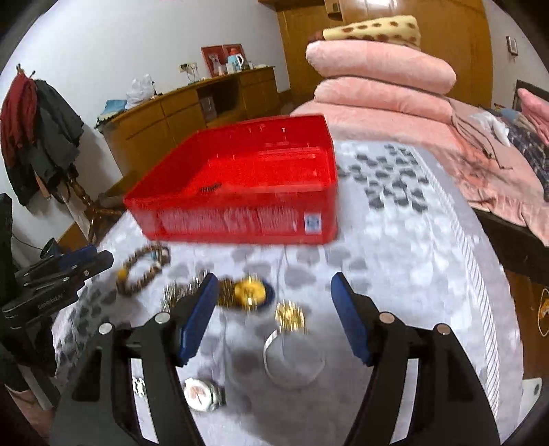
(1) 60mm: is point (281, 376) farther than that from the camera? True or false?
Solution: True
(2) Point (299, 72) and point (177, 185): which of them is farther from the lens?
Solution: Point (299, 72)
(3) Say whether point (365, 372) is located less than 80mm from the camera that shot this. True or false?
Solution: False
(4) How far does point (413, 255) lie from the point of view of this shot?
Solution: 171mm
(5) Say whether point (292, 180) is located less than 620mm from the camera that shot this. True or false?
Solution: True
